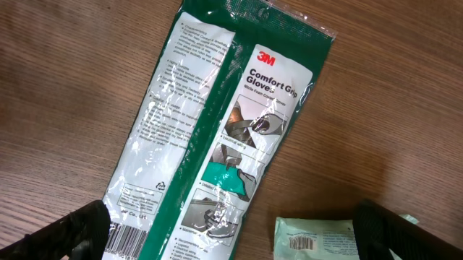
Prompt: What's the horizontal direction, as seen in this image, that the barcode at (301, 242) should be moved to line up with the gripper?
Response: Left

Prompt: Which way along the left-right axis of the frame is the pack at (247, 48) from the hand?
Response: Right

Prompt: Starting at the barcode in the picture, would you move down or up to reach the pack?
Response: Up

